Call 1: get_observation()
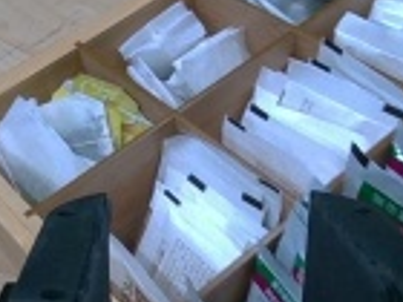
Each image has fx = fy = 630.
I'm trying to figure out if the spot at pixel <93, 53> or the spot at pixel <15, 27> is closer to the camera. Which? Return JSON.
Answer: {"answer": "spot at pixel <93, 53>"}
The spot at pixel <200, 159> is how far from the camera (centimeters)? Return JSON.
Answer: {"answer_cm": 24.3}
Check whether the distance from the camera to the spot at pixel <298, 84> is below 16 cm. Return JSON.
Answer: {"answer": false}
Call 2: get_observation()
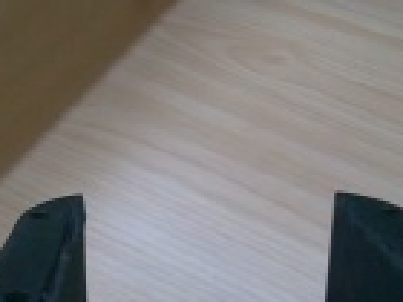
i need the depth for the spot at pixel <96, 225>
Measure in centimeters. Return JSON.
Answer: {"answer_cm": 23.7}
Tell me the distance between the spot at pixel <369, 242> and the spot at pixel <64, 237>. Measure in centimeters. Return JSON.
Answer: {"answer_cm": 4.2}
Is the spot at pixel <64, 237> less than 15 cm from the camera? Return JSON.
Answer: {"answer": true}
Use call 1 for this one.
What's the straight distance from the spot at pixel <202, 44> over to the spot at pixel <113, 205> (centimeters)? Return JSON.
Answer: {"answer_cm": 9.3}
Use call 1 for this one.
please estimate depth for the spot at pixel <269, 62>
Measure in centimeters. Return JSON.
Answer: {"answer_cm": 27.5}
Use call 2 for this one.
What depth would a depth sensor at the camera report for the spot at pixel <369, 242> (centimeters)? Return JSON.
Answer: {"answer_cm": 8.6}
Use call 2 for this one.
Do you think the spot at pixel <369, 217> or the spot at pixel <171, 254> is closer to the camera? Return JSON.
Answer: {"answer": "spot at pixel <369, 217>"}
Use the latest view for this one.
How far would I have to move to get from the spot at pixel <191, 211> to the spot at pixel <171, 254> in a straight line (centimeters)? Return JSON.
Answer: {"answer_cm": 2.0}
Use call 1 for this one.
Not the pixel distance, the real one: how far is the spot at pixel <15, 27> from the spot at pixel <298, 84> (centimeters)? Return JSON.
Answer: {"answer_cm": 25.7}
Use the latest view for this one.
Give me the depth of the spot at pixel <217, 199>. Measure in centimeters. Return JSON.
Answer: {"answer_cm": 24.4}
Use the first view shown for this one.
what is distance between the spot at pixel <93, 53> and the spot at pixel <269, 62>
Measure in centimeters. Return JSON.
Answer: {"answer_cm": 8.0}
